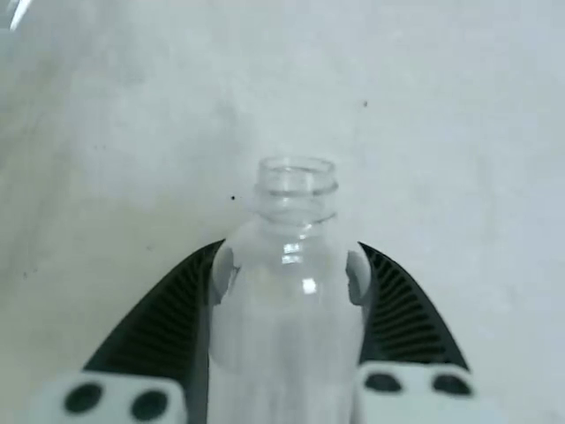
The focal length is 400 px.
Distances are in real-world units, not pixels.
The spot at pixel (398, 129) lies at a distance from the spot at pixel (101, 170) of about 10 centimeters.
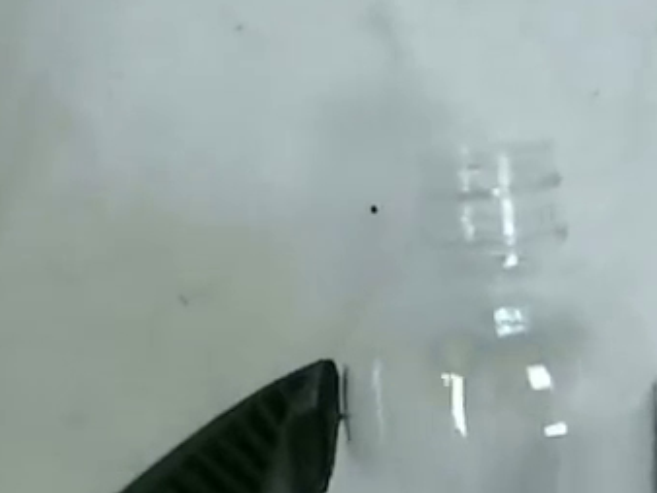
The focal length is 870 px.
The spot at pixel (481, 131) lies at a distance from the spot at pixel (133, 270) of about 6 centimeters.
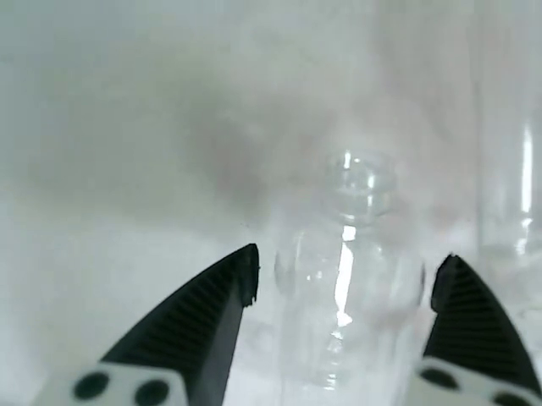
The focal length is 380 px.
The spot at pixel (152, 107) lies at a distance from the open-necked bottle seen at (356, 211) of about 7 centimeters.
